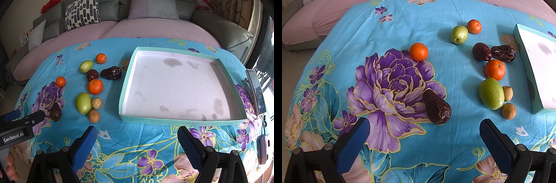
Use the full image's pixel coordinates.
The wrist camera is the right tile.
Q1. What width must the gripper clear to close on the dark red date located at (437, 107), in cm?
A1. 3.1 centimeters, roughly.

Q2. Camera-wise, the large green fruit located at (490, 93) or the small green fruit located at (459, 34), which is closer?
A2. The large green fruit, I think.

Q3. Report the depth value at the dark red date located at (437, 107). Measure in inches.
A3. Looks like 6.7 inches.

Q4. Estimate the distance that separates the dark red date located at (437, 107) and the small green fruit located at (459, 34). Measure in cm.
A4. approx 15.3 centimeters

